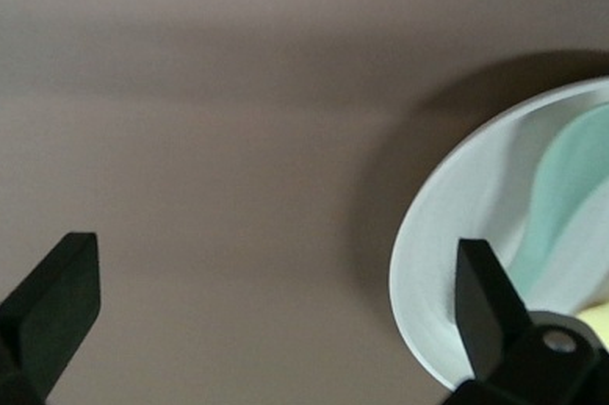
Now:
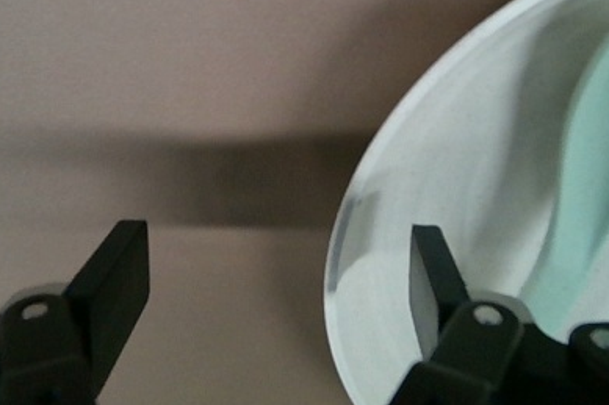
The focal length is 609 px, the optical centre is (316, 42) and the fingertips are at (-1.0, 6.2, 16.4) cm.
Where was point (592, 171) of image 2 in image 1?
[550, 201]
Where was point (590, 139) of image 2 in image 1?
[550, 184]
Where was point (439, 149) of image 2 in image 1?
[460, 184]
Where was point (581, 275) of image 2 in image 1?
[543, 261]
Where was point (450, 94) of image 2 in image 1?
[467, 156]
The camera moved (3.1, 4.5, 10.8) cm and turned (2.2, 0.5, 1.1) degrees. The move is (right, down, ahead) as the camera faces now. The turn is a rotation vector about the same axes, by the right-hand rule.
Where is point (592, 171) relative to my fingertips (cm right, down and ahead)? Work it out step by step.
Same point in image 1: (550, 201)
Lens distortion: small
Without the rotation = (550, 201) rotated by (-2.2, -0.5, -1.1) degrees = (550, 221)
Disparity in y = 221 - 171 = 50 px
Pixels from centre = 221 - 42 = 179 px
Depth = (focal length * move down - pixels from centre * move ahead) / disparity = (609 * 4.5 - 179 * 10.8) / 50 = (2740.5 - 1933.2) / 50 = 807.3 / 50 = 16.1 cm
Right of the camera = (x - centre x) * depth / focal length = (592 - 316) * 16.1 / 609 = 7.3 cm
Down from the camera = (y - centre y) * depth / focal length = (171 - 42) * 16.1 / 609 = 3.4 cm
Offset = (right, down, depth) - fingertips = (7.3, 3.4, 16.1) - (-1.0, 6.2, 16.4) = (8.3, -2.8, -0.3) cm
If I closed now, would that point be between the fingertips? no
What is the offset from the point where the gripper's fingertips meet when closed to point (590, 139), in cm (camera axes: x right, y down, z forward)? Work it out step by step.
Same point in image 1: (550, 184)
Lens distortion: small
Without the rotation = (550, 184) rotated by (-2.2, -0.5, -1.1) degrees = (549, 204)
Disparity in y = 204 - 139 = 65 px
Pixels from centre = 204 - 42 = 162 px
Depth = (focal length * move down - pixels from centre * move ahead) / disparity = (609 * 4.5 - 162 * 10.8) / 65 = (2740.5 - 1749.6) / 65 = 990.9 / 65 = 15.2 cm
Right of the camera = (x - centre x) * depth / focal length = (590 - 316) * 15.2 / 609 = 6.8 cm
Down from the camera = (y - centre y) * depth / focal length = (139 - 42) * 15.2 / 609 = 2.4 cm
Offset = (right, down, depth) - fingertips = (6.8, 2.4, 15.2) - (-1.0, 6.2, 16.4) = (7.8, -3.8, -1.2) cm
If I closed now, would that point be between the fingertips? no
